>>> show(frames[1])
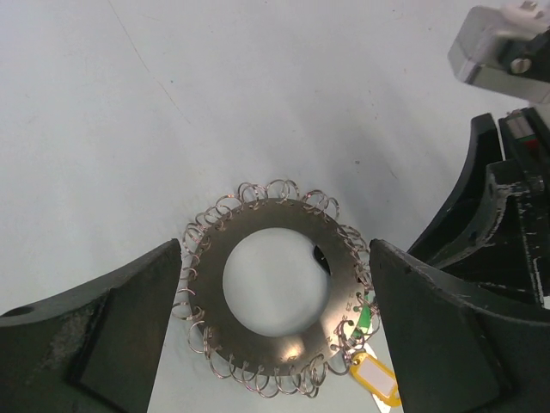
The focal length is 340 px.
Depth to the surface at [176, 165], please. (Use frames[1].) Approximately 30.1 centimetres.
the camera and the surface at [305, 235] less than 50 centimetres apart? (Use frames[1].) Yes.
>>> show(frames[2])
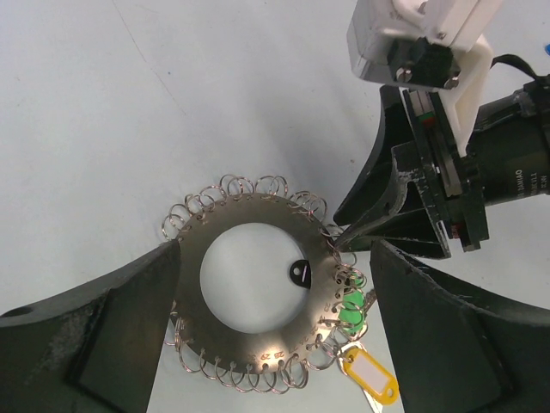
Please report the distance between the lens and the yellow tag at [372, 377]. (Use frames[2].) Approximately 25.5 centimetres.
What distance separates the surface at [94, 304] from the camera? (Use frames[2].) Approximately 8.1 centimetres.
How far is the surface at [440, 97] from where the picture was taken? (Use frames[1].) Approximately 36.5 centimetres.
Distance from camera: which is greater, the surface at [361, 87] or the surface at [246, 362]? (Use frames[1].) The surface at [361, 87].
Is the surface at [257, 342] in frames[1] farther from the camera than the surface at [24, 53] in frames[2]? No.
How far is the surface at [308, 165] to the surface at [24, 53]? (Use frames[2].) Approximately 28.5 centimetres.
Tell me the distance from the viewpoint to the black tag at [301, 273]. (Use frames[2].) Approximately 27.9 centimetres.
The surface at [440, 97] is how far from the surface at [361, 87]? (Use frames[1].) Approximately 9.0 centimetres.
